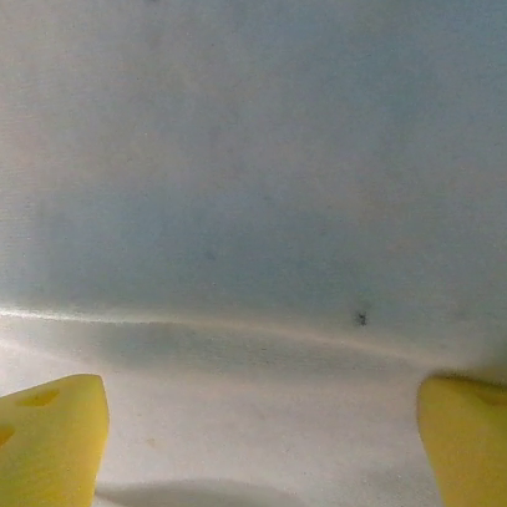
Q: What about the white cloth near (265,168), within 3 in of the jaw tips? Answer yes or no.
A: Yes.
